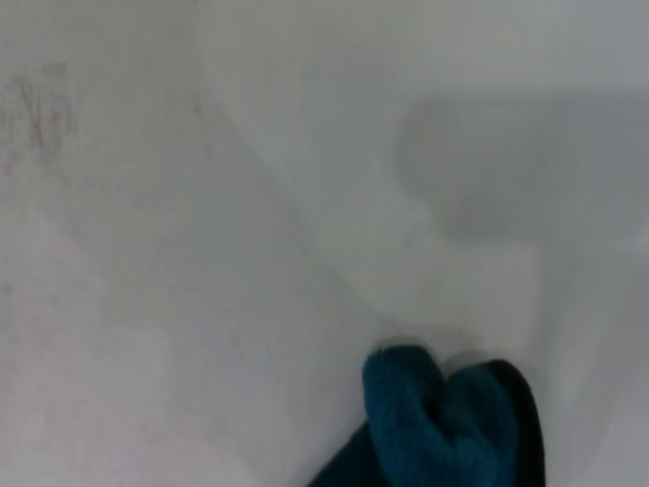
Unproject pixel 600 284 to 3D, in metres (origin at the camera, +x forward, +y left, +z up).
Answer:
(0.224, -0.099, -0.015)

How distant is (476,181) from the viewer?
222mm

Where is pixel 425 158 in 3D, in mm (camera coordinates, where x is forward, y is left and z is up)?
(220, -36, 30)

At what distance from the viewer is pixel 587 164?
0.745 feet

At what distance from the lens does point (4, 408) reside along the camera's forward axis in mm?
201

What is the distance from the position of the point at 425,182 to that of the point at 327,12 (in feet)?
0.22

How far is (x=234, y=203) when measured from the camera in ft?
0.69

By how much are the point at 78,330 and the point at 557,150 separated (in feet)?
0.58

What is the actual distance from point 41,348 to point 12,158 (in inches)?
2.44

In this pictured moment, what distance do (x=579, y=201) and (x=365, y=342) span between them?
0.09 meters

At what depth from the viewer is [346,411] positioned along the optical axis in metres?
0.21

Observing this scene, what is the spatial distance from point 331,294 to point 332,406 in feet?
0.12

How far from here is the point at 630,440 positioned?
221 mm

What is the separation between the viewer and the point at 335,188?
21.5 cm

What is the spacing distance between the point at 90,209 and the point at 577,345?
17.4cm

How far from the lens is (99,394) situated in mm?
204

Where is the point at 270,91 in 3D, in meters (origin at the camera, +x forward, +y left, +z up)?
(0.214, 0.019, 0.052)

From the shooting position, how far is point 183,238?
20.8 centimetres
